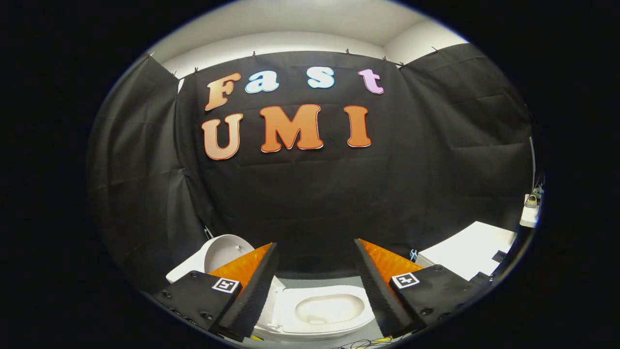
How far away from the viewer does the grey floor near [319, 280] sit? A rough figure will do. Spell it out.
One hundred nine centimetres.
Let me know the depth of the point at [278, 66]. A rough figure will do. Spell it out.
Ninety-four centimetres.
What depth does the camera see the point at [416, 95] at? A rough figure will do. Spell it out.
One hundred centimetres.
